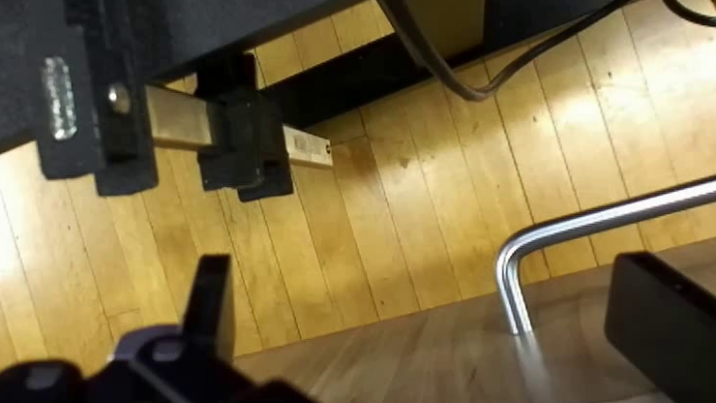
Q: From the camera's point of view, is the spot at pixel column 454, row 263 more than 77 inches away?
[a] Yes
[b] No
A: b
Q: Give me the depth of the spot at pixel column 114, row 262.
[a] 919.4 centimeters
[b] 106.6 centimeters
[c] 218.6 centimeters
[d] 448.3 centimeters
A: b
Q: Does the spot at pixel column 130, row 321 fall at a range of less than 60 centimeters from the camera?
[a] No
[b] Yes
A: a
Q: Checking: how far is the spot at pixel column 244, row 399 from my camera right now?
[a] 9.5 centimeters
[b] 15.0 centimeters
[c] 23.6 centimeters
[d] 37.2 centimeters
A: a
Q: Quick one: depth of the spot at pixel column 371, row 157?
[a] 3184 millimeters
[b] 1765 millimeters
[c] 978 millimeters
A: c
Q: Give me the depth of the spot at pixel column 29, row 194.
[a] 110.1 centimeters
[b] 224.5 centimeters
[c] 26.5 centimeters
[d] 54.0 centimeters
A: a
